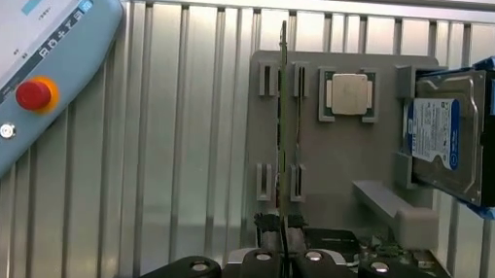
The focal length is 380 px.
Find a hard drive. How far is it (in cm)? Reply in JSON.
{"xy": [462, 109], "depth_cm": 30.3}
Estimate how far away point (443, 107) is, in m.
0.333
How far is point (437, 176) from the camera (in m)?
0.342
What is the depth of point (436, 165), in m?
0.344
